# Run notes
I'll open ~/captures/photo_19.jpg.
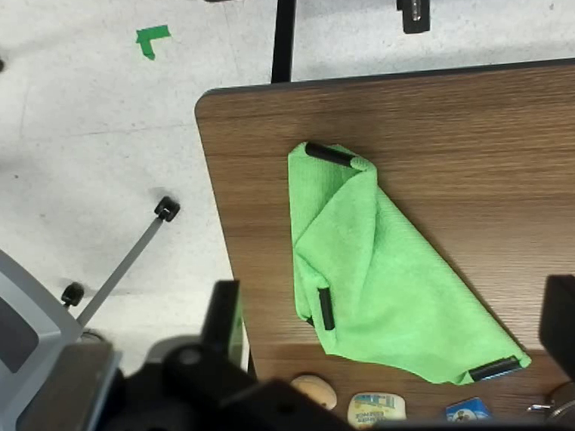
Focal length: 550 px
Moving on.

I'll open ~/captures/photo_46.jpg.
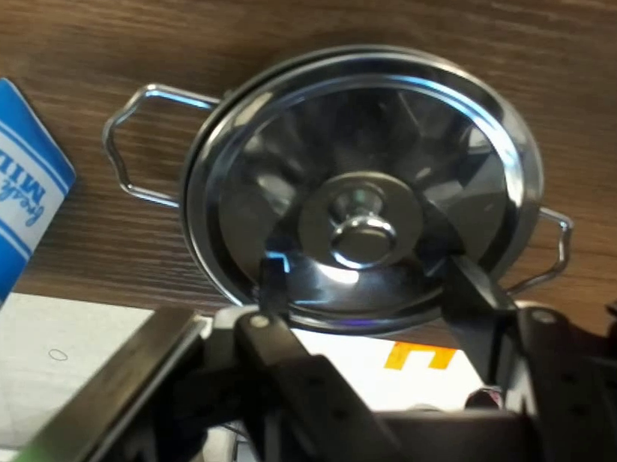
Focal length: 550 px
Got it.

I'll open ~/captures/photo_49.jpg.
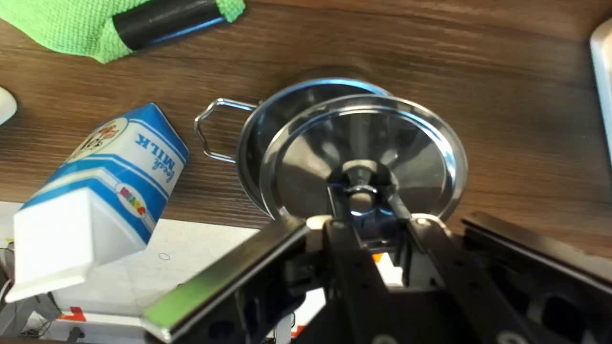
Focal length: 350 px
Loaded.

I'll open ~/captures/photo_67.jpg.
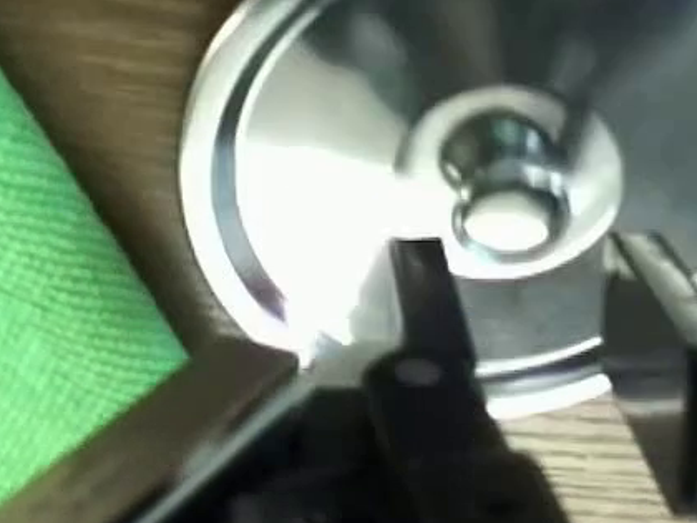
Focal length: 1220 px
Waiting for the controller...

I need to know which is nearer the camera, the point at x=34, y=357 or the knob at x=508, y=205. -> the knob at x=508, y=205
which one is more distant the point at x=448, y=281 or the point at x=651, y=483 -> the point at x=651, y=483
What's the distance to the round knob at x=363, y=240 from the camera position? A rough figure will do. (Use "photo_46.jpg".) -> approximately 7 inches
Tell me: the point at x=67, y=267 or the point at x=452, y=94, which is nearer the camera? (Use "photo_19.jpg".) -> the point at x=452, y=94
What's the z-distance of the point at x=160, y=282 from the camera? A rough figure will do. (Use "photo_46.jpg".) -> approximately 9 inches
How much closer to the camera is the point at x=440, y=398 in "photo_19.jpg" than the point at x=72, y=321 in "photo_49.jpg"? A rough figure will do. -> 34 inches
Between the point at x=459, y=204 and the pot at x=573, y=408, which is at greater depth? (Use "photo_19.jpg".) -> the pot at x=573, y=408
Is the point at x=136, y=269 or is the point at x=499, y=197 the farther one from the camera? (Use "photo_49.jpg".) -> the point at x=136, y=269
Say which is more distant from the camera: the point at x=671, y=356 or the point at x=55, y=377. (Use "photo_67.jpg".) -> the point at x=55, y=377
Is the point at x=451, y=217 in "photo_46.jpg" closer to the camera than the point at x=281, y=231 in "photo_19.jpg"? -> yes
